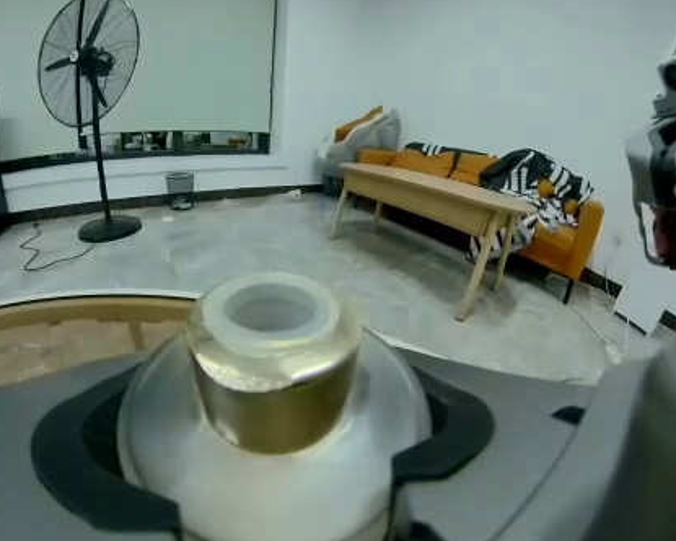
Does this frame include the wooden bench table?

yes

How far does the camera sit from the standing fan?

Roughly 532 mm.

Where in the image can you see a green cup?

I can't answer that: there isn't a green cup in the photo.

